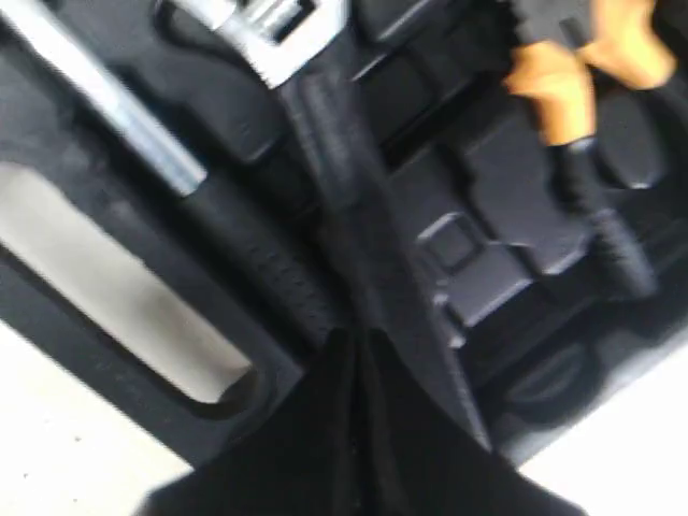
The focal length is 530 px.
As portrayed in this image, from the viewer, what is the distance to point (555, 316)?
19.8 cm

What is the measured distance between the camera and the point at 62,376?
0.180 meters

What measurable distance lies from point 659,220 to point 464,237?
0.085 meters

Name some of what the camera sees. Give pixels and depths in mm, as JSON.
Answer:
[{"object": "pliers", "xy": [569, 66], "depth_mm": 152}]

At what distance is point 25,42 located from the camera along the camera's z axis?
12.5 cm

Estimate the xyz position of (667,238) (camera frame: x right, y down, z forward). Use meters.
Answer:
(0.120, 0.001, 0.198)

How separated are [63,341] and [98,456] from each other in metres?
0.070

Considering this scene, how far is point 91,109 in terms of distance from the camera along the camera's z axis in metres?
0.132

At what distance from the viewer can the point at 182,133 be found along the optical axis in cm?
14.1

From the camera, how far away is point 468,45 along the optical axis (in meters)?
0.161

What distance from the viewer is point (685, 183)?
0.612ft

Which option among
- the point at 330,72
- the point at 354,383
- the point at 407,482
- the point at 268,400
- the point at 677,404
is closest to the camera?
the point at 407,482

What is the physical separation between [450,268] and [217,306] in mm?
72

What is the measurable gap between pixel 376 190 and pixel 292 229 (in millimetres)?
31

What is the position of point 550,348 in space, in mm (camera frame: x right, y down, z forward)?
(76, 41, 194)

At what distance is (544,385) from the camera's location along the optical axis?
0.191 m

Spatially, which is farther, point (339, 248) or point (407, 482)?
point (339, 248)
